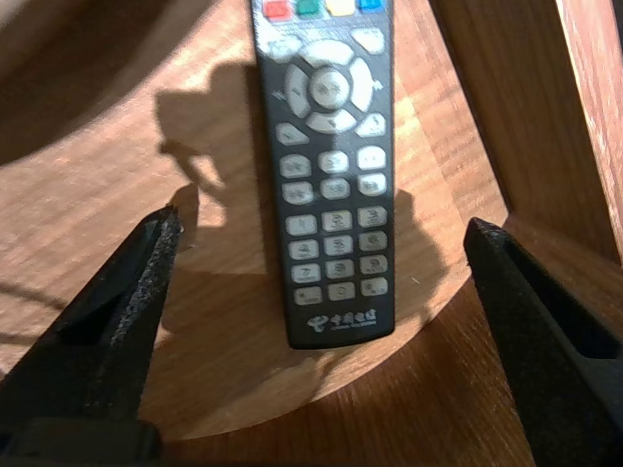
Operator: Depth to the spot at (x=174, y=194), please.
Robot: 17.0 cm
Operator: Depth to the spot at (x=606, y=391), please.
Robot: 7.0 cm
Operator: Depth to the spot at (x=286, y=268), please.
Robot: 17.0 cm
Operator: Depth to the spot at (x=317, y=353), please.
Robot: 21.0 cm
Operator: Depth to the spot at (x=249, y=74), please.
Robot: 15.9 cm
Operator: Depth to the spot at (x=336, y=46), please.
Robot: 14.3 cm
